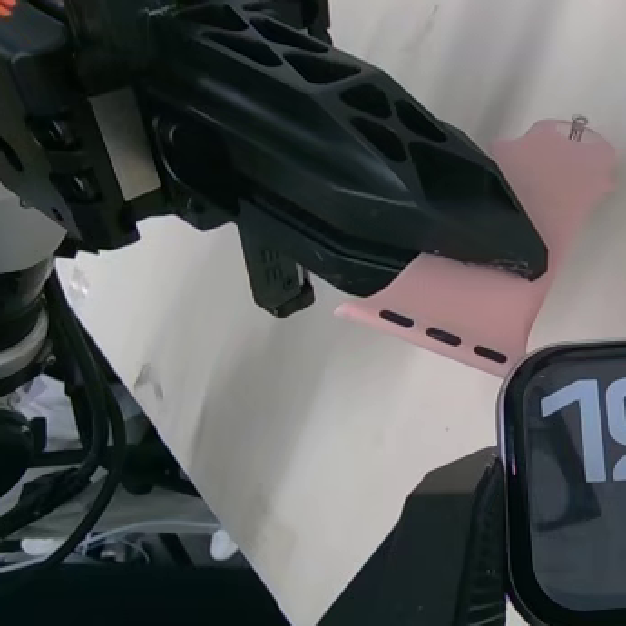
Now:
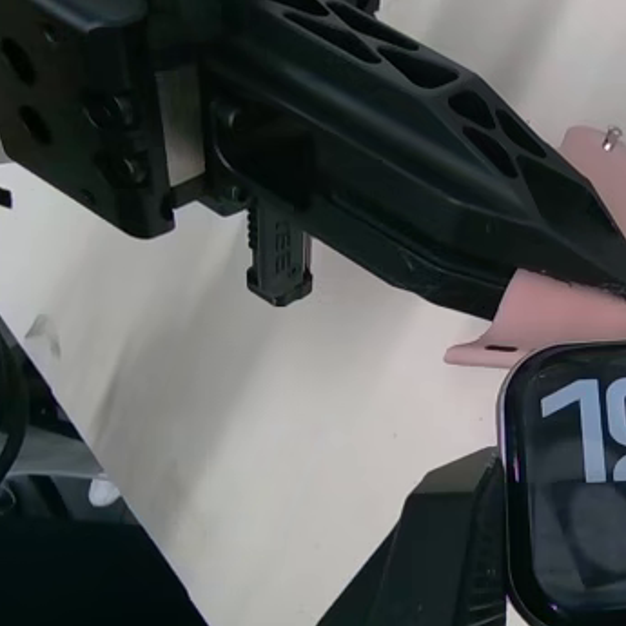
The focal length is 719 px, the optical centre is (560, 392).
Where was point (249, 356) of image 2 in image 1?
[315, 374]
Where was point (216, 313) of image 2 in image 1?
[286, 339]
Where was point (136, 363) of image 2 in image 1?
[222, 395]
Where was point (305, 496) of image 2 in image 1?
[371, 498]
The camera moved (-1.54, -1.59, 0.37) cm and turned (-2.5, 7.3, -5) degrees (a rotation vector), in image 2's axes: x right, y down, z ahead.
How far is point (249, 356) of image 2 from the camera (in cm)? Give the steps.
Match in image 1: (315, 374)
Lens distortion: small
With the camera's turn undone = (315, 374) rotated by (2.5, -7.3, 5) degrees = (211, 314)
Disparity in y = 314 - 356 = -42 px
Pixels from centre = 314 - 392 = -78 px
Depth = (focal length * move down - pixels from centre * move ahead) / disparity = (719 * (-1.59) - (-78) * 0.37) / (-42) = (-1143.21 - (-28.86)) / (-42) = -1114.35 / (-42) = 26.5 cm
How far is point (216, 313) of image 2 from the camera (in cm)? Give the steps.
Match in image 1: (286, 339)
Lens distortion: small
With the camera's turn undone = (286, 339) rotated by (2.5, -7.3, 5) degrees = (181, 274)
Disparity in y = 274 - 313 = -39 px
Pixels from centre = 274 - 392 = -118 px
Depth = (focal length * move down - pixels from centre * move ahead) / disparity = (719 * (-1.59) - (-118) * 0.37) / (-39) = (-1143.21 - (-43.66)) / (-39) = -1099.55 / (-39) = 28.2 cm
